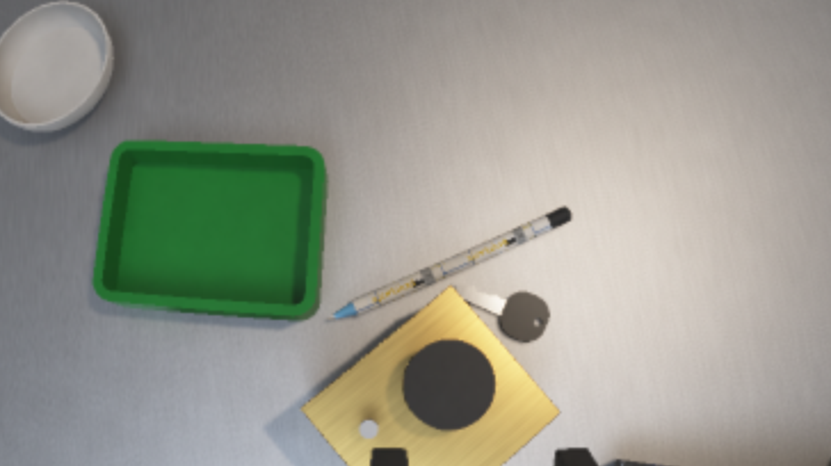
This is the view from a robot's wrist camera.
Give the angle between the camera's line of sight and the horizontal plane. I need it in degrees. 77
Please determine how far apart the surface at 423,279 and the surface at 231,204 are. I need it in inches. 4
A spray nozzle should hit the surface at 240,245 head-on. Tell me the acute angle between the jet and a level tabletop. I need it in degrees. 90
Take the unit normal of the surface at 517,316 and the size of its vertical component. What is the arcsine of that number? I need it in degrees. 90
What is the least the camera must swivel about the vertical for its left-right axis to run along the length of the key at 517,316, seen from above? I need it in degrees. 24
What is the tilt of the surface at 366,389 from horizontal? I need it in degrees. 0
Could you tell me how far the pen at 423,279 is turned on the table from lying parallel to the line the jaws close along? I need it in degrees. 26
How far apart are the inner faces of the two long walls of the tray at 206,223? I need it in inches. 3
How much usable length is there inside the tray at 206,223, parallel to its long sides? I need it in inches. 4
